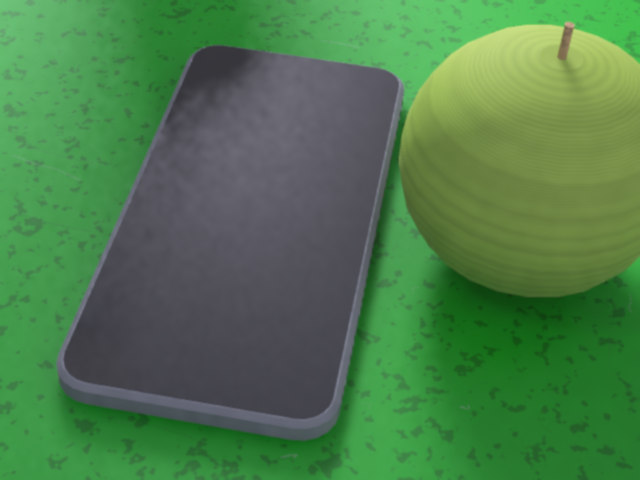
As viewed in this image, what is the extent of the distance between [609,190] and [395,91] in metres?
0.118

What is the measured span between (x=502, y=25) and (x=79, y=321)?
212mm

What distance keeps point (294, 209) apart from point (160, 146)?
5.1 cm

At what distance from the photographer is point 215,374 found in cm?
30.5

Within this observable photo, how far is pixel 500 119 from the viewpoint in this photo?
29.6cm

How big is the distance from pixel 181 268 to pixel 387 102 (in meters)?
0.102

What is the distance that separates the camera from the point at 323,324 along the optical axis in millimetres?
319

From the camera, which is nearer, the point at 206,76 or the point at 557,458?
the point at 557,458

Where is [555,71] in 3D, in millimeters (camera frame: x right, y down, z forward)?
(61, -44, 301)

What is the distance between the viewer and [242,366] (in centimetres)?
30.7

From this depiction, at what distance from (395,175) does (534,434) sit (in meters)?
0.106

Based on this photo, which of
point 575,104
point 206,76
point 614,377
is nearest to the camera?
point 575,104

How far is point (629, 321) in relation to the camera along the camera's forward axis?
337 millimetres

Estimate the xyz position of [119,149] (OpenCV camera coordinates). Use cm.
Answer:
(-6.6, -3.0, 38.0)

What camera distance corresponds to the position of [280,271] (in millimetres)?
333

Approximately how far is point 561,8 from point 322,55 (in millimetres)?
101

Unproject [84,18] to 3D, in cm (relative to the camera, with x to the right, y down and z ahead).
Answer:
(-8.8, -8.2, 43.2)

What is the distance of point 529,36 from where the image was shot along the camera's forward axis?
1.029ft

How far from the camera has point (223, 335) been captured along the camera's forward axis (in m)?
0.314

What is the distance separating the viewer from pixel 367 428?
305 millimetres

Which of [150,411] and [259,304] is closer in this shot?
[150,411]

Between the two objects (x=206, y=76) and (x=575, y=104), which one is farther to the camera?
(x=206, y=76)

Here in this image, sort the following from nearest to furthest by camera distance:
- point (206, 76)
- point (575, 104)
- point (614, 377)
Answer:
point (575, 104) < point (614, 377) < point (206, 76)
